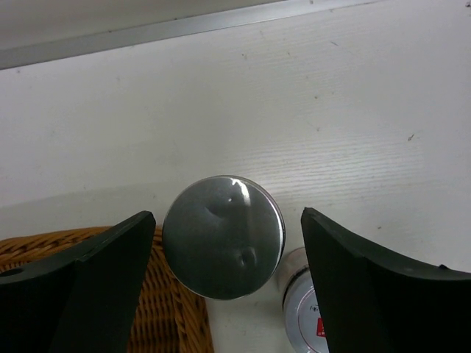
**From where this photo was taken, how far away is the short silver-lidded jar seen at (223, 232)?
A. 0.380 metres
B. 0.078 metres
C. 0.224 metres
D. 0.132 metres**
D

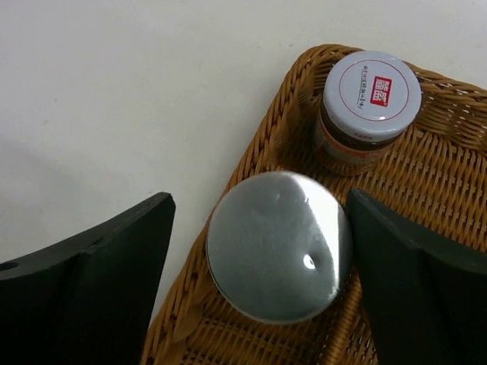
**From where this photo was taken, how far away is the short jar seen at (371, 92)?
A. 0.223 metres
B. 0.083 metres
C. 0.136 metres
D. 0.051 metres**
A

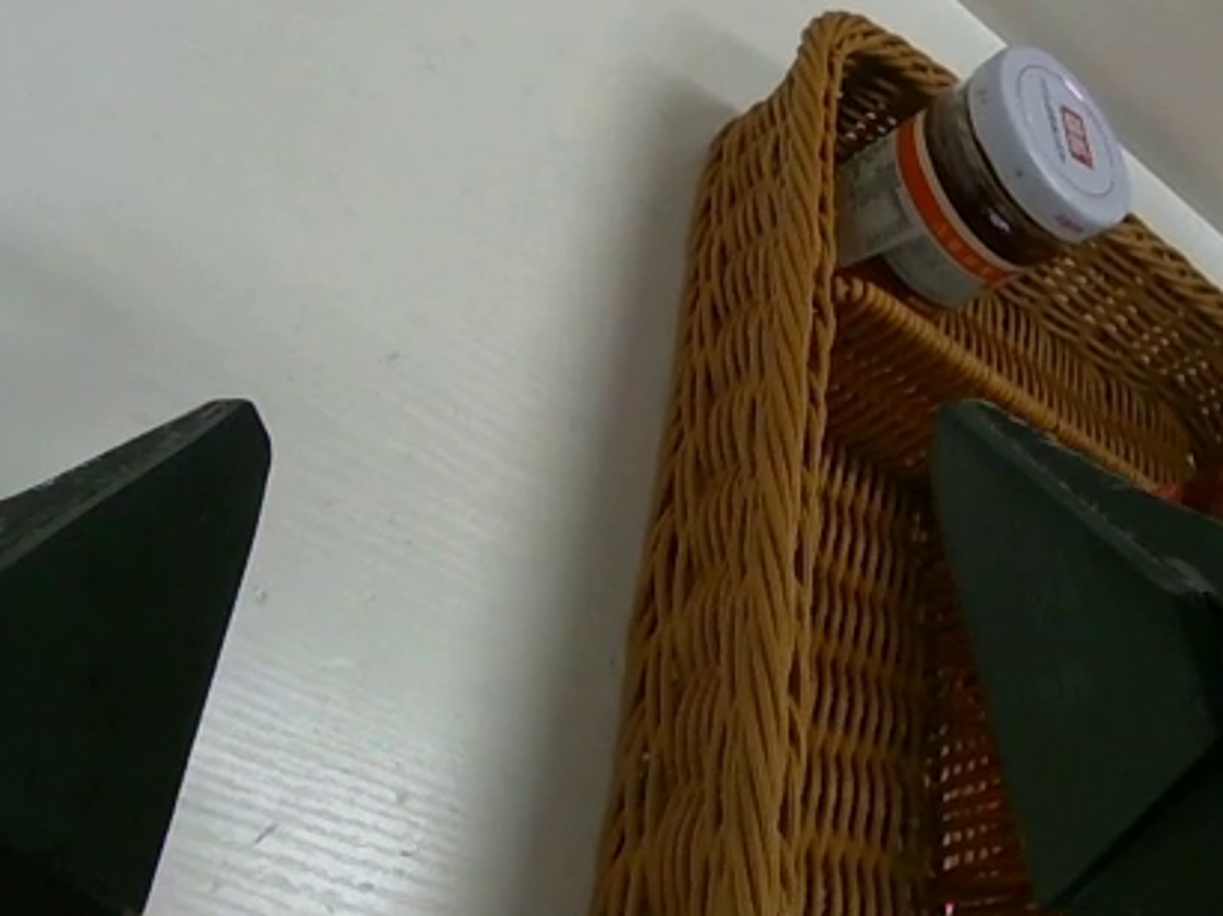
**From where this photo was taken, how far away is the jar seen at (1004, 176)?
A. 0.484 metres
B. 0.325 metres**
B

